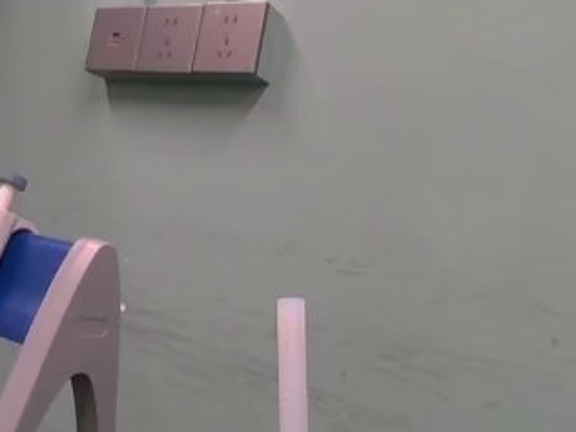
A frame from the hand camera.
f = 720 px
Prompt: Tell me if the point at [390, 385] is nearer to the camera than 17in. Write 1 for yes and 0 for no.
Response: 0

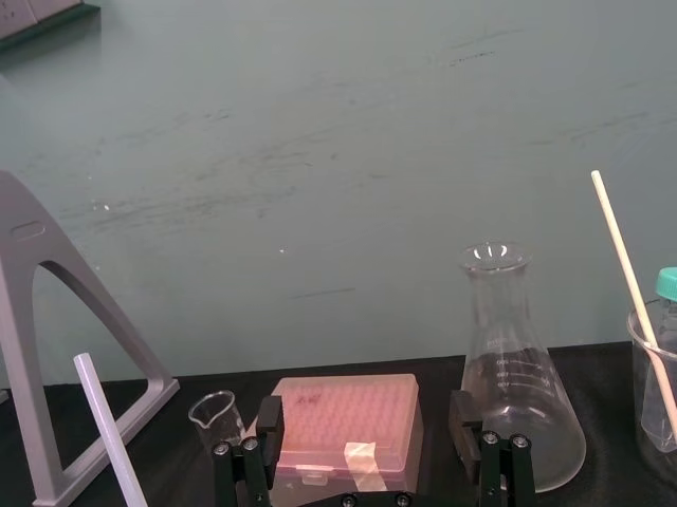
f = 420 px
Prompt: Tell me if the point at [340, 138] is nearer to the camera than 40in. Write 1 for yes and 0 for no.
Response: 1

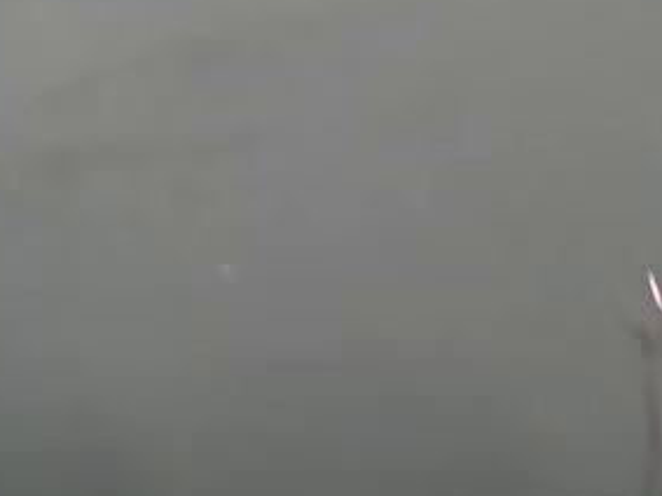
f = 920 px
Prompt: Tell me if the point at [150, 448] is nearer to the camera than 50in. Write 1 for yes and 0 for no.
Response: 1

